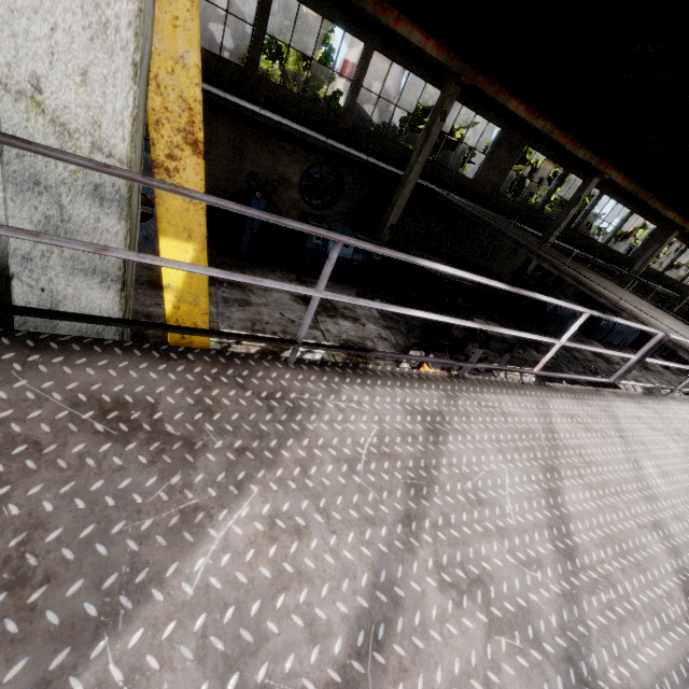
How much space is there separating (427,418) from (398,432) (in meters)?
0.25

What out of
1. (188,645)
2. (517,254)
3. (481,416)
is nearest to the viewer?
(188,645)

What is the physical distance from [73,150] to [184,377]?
814 mm

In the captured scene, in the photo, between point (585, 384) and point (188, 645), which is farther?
point (585, 384)

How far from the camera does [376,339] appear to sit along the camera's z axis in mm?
10922

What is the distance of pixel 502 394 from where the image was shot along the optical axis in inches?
91.2

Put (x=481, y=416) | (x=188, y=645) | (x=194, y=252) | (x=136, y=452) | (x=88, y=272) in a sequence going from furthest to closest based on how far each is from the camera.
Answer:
(x=194, y=252) → (x=481, y=416) → (x=88, y=272) → (x=136, y=452) → (x=188, y=645)

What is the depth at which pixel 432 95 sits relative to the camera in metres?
22.1

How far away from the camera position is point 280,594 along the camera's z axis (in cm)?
91

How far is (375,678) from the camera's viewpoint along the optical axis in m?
0.85

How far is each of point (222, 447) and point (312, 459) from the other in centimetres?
33

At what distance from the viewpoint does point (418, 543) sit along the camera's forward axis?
119 cm

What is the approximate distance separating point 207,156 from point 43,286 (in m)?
15.7

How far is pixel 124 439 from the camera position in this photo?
3.54 ft

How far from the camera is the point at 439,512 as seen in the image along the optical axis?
133cm

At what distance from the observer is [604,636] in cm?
119

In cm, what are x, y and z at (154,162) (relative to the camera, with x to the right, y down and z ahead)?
(-126, -121, 229)

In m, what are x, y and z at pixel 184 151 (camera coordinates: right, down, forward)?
(-1.08, -1.30, 2.33)

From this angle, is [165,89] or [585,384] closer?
[165,89]

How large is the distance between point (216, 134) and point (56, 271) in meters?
15.6

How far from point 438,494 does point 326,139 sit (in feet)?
46.9

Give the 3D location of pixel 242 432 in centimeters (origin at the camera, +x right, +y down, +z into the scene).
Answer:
(-38, 32, 127)
